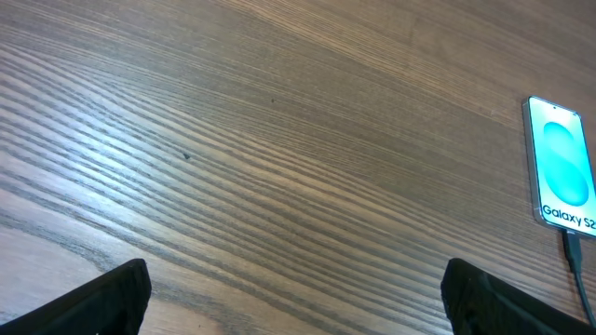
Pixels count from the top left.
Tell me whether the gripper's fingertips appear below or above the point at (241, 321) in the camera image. In the camera image, the gripper's fingertips are above the point at (241, 321).
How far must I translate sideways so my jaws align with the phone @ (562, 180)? The TCP must translate sideways to align with the phone @ (562, 180), by 25.8 cm to the right.
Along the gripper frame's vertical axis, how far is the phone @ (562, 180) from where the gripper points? In gripper coordinates, the vertical correction needed to align with the phone @ (562, 180) is 6.8 cm down.
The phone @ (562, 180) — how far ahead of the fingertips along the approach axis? Along the gripper's pointing direction, the phone @ (562, 180) lies ahead of the fingertips by 18.7 cm.
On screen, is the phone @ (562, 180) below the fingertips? No.
